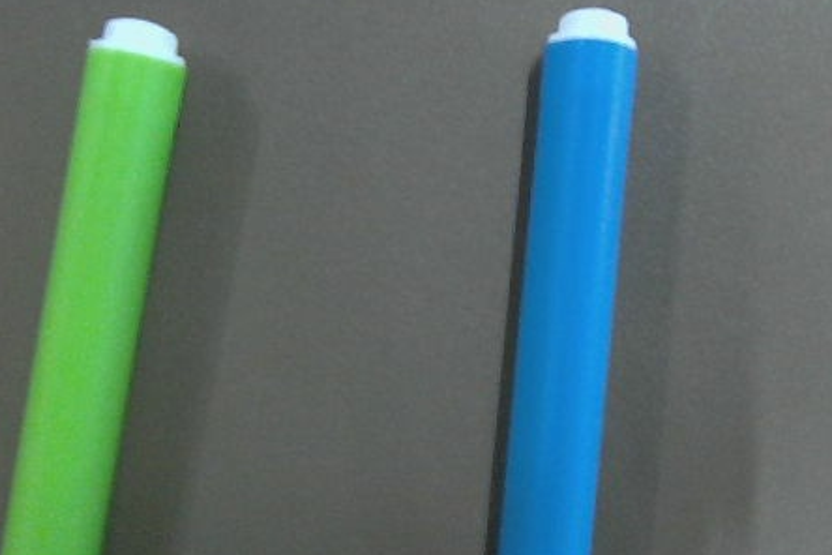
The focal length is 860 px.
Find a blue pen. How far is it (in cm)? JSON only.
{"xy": [591, 60], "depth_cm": 14.2}
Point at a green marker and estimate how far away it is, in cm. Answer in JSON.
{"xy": [132, 89], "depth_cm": 13.8}
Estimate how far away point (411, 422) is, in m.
0.15
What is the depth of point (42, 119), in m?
0.15
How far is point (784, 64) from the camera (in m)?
0.16
